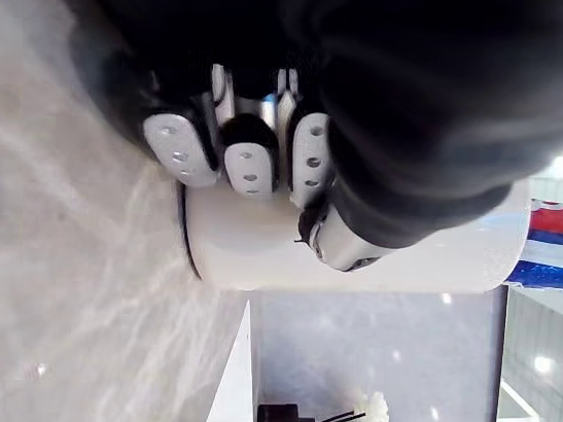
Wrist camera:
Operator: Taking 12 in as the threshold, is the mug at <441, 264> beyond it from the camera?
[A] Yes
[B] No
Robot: B
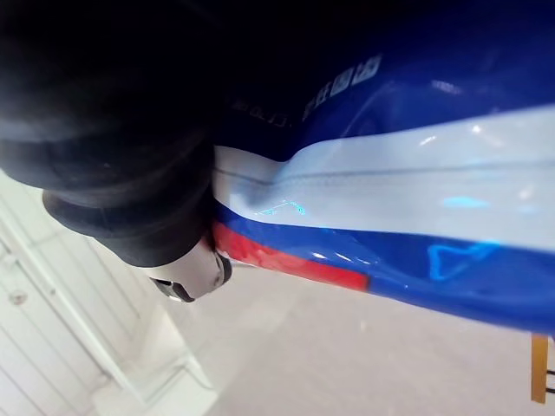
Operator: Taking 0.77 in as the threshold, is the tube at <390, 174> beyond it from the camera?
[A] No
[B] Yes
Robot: B
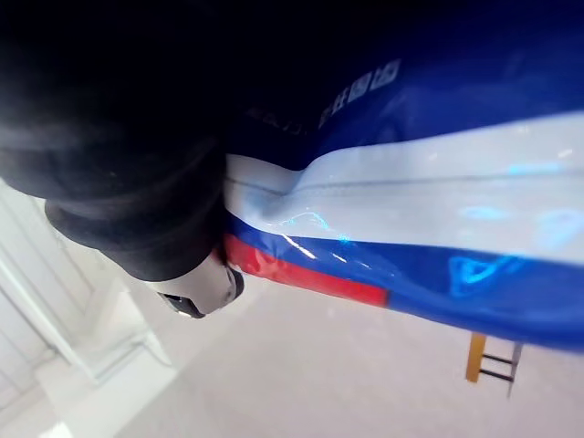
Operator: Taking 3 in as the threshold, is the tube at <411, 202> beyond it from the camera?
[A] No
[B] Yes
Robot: A
